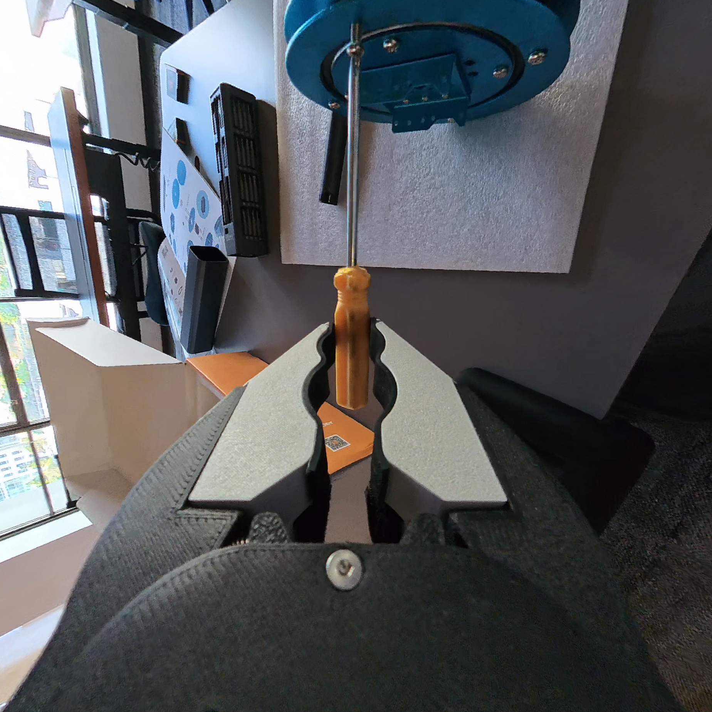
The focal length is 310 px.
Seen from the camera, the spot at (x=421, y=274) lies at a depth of 23.0 cm.
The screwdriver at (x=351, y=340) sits 14.1 cm from the camera.
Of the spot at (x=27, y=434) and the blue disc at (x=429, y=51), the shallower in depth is the blue disc at (x=429, y=51).
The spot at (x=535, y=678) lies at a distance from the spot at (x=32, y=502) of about 487.7 cm.
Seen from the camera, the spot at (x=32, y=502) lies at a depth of 322.7 cm.
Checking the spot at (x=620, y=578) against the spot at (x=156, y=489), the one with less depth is the spot at (x=156, y=489).
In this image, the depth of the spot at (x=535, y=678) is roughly 4.0 cm.
